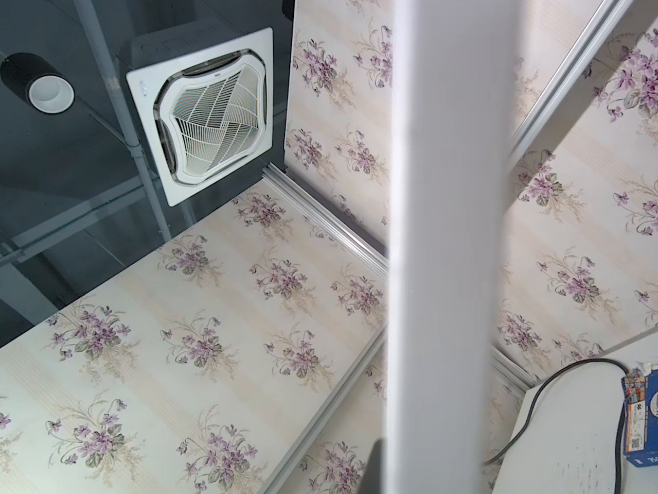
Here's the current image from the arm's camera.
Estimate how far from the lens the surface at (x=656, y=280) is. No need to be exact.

~0.52 meters.

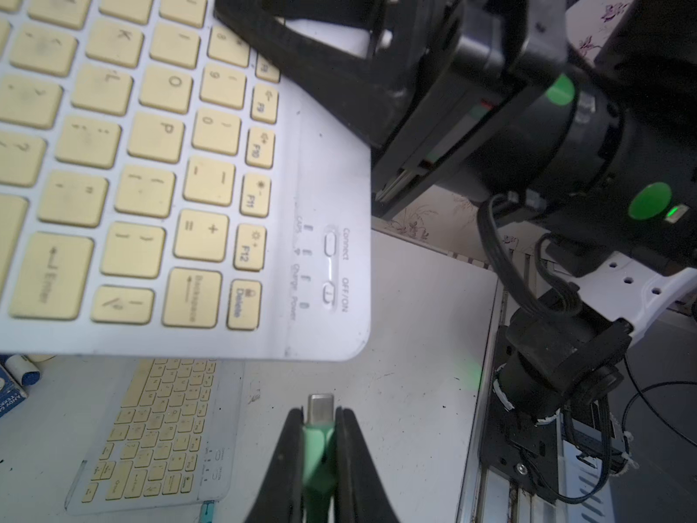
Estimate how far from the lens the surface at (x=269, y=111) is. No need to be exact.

~0.10 meters.

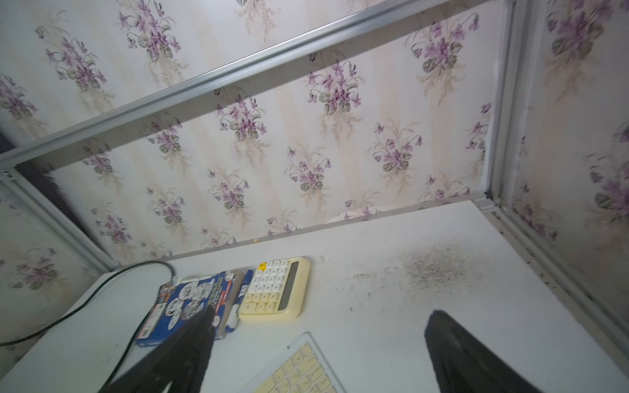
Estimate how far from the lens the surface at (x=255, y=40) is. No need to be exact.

~0.45 meters.

